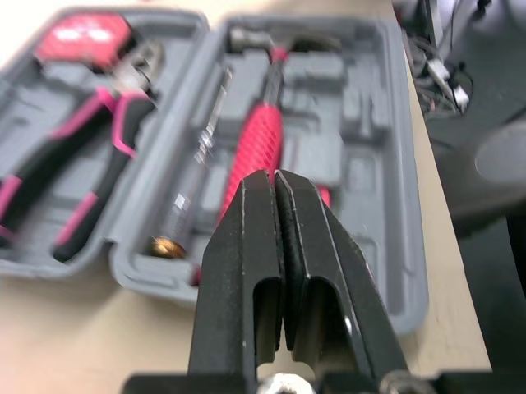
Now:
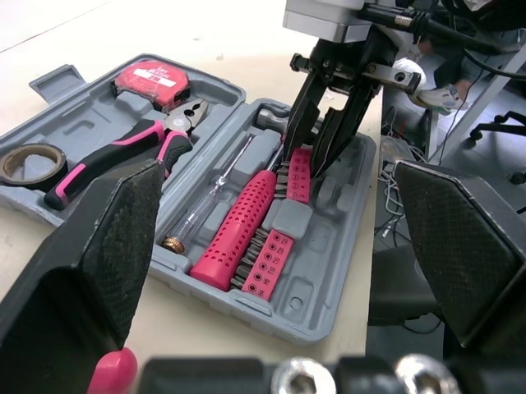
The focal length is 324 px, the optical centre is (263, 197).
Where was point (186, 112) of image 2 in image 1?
[136, 65]
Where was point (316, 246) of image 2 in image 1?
[360, 187]
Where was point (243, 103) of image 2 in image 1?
[206, 29]
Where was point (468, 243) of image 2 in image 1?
on the gripper
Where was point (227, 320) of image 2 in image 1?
hidden
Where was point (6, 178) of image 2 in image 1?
out of view
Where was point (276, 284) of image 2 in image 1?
hidden
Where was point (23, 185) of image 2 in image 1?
out of view
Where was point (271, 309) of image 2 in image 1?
hidden
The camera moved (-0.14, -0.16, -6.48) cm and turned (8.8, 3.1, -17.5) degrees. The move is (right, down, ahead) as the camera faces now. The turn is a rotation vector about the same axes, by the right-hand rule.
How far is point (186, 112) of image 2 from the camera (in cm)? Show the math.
Match in image 1: (136, 65)
Lens distortion: small
With the camera's turn undone = (136, 65) rotated by (-8.8, -3.1, 17.5) degrees = (160, 85)
Parallax in y = 85 - 112 = -27 px
Pixels from centre = 85 - 197 = -112 px
Depth = (focal length × move down - pixels from centre × move ahead) / parallax = (324 × (-0.16) - (-112) × (-6.48)) / (-27) = (-51.84 - 725.76) / (-27) = -777.6 / (-27) = 28.8 cm
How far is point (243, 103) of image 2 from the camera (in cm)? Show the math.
Match in image 1: (206, 29)
Lens distortion: small
With the camera's turn undone = (206, 29) rotated by (-8.8, -3.1, 17.5) degrees = (235, 75)
Parallax in y = 75 - 103 = -28 px
Pixels from centre = 75 - 197 = -122 px
Depth = (focal length × move down - pixels from centre × move ahead) / parallax = (324 × (-0.16) - (-122) × (-6.48)) / (-28) = (-51.84 - 790.56) / (-28) = -842.4 / (-28) = 30.1 cm
